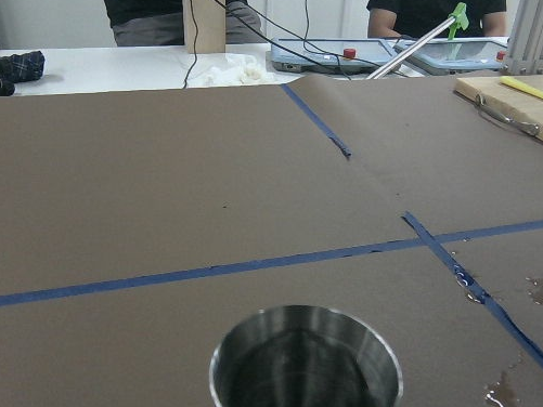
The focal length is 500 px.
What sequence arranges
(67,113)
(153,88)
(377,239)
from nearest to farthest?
(377,239) < (67,113) < (153,88)

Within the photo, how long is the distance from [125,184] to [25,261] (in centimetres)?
12.0

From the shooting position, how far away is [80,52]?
47.97 inches

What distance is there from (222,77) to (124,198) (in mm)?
643

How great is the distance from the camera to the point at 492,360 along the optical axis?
283 mm

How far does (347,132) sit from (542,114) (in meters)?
0.233

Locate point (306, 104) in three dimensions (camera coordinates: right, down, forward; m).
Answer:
(0.044, -0.127, 0.643)

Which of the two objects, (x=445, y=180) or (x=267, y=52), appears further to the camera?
(x=267, y=52)

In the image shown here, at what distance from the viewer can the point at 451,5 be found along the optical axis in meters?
1.779

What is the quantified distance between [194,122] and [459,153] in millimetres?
292

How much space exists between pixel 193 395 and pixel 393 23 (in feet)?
5.775

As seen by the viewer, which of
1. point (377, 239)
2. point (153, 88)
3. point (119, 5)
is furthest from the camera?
point (119, 5)

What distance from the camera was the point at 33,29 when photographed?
2.236 m

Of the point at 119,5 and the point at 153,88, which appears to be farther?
the point at 119,5

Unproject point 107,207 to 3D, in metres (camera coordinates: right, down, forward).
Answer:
(-0.133, 0.003, 0.412)

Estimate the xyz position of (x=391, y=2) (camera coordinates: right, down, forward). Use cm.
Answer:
(42.5, -71.0, 177.5)

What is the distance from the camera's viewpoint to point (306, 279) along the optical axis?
340mm

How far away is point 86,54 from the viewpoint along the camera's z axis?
1201 millimetres

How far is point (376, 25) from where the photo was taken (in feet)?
5.864

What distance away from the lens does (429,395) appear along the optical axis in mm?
261

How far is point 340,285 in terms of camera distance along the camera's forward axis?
336 mm

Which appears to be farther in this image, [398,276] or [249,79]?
[249,79]

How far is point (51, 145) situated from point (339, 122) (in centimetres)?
31.5
